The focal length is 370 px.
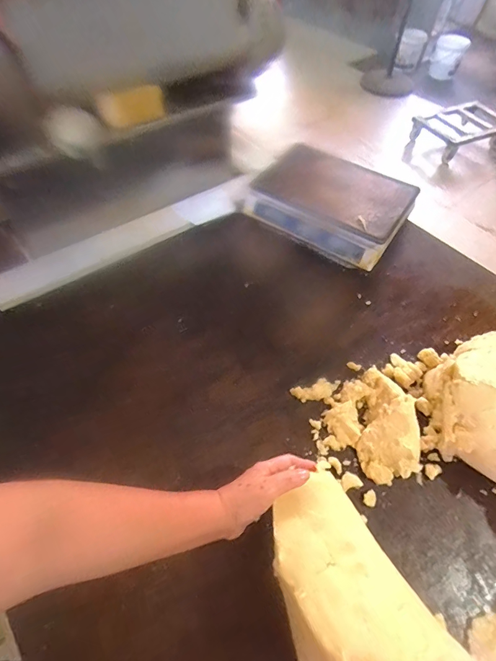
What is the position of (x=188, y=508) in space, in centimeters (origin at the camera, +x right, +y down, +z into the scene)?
(-6.6, 19.7, 40.6)

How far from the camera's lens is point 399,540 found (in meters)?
0.536

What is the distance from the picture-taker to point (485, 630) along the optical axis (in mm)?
461

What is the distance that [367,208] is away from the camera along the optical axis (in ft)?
2.660

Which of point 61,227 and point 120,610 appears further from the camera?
point 61,227

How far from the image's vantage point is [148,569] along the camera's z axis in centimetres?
49.7

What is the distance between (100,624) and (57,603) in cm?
6.0

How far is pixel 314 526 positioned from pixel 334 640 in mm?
103

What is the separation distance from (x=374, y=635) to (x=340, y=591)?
0.045 metres

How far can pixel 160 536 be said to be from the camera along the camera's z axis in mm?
387

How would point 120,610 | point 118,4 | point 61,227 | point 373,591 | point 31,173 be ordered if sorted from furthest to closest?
point 61,227 → point 31,173 → point 118,4 → point 120,610 → point 373,591

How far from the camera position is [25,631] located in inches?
17.68

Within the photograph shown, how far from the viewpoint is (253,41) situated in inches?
33.87

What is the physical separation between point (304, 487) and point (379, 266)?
610 mm

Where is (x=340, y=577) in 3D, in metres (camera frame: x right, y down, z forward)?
(0.098, 0.263, 0.391)

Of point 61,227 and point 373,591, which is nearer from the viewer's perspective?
point 373,591

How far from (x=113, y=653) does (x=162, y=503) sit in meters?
0.227

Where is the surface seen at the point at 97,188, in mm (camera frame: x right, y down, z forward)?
(-347, -327, 848)

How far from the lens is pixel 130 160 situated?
0.795m

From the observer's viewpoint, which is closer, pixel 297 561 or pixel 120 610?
pixel 297 561

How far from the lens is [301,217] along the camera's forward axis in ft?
2.830

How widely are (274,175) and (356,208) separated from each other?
9.44 inches

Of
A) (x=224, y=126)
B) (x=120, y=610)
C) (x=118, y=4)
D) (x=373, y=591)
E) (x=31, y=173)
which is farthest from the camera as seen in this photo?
(x=224, y=126)
